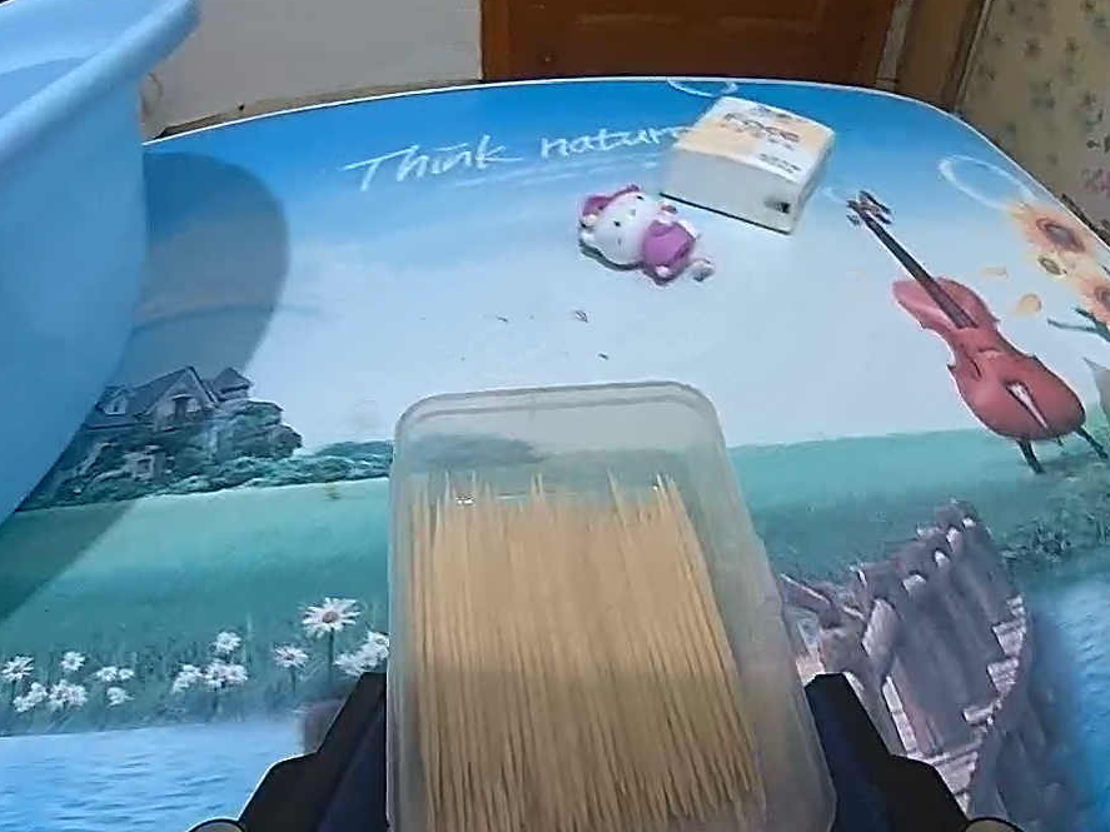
Which side of centre would the tissue pack appear on in a copy of this photo wrongly mirrored left-to-right once, right or left? Answer: left
Which side of the image is free of the tissue pack, left or right? Answer: left
